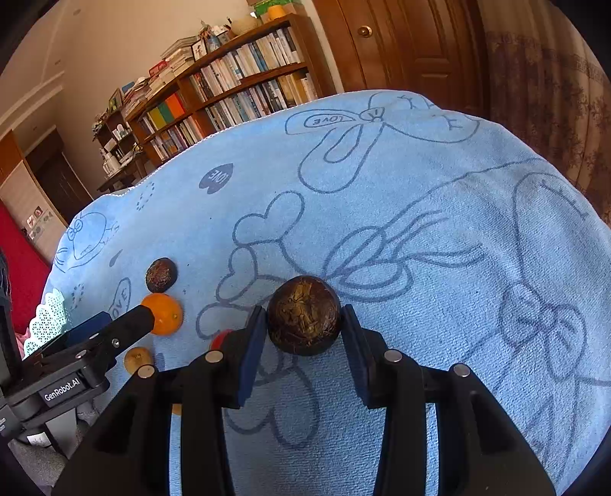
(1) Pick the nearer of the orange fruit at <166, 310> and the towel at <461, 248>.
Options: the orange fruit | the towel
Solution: the towel
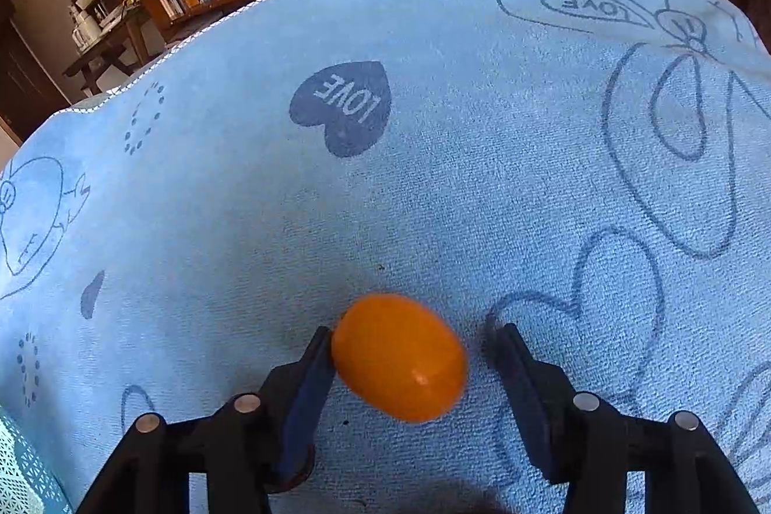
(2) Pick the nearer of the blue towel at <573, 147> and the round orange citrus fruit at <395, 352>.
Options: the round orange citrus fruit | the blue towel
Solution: the round orange citrus fruit
